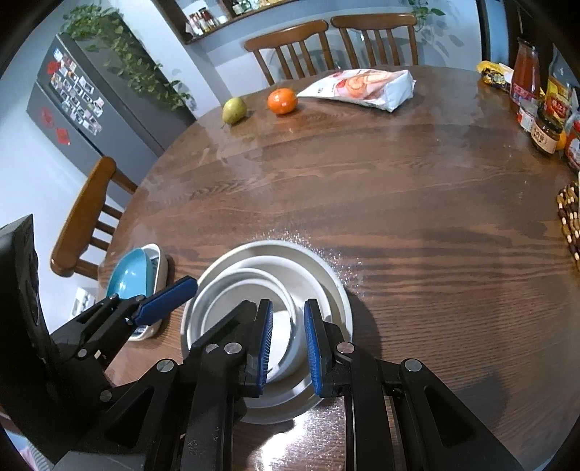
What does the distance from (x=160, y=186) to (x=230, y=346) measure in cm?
49.2

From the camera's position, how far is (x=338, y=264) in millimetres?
214

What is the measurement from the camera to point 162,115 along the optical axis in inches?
40.61

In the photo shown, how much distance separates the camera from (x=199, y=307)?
17.0 centimetres

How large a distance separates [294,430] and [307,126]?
1.393 feet

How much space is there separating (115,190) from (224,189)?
1.644 metres

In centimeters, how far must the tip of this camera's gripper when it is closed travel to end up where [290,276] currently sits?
4.0

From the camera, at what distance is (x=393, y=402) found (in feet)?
0.204

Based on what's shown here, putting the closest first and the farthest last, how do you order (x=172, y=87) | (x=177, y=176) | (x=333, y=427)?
(x=333, y=427) → (x=177, y=176) → (x=172, y=87)

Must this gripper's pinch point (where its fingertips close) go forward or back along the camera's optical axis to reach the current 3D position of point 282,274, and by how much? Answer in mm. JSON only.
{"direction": "forward", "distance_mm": 40}

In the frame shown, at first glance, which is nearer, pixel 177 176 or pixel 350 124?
pixel 350 124

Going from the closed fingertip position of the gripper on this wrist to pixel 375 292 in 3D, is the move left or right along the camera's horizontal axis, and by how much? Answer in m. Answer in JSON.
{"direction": "right", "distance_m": 0.078}

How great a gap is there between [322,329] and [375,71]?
47.0 centimetres

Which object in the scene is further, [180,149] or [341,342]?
[180,149]

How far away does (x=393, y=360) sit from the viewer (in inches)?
6.06

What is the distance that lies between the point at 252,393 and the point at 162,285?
256mm

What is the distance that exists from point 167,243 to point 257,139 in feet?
0.803

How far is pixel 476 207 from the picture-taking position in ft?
0.593

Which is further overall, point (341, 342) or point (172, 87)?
point (172, 87)

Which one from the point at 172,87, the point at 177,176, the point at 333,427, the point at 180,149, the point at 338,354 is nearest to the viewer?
the point at 338,354

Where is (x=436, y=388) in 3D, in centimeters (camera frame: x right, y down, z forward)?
(5.1, 4.8, 5.3)

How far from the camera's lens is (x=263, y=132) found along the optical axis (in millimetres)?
387

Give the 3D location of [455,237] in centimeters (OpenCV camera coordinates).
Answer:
(16.8, -1.1, 17.8)

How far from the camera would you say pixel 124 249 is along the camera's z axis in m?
0.384

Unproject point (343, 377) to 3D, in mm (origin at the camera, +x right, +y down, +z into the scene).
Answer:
(19, 46, 68)

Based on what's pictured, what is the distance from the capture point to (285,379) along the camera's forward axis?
0.143 metres

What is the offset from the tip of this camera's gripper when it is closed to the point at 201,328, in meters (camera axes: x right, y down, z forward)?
(-0.073, 0.030, 0.037)
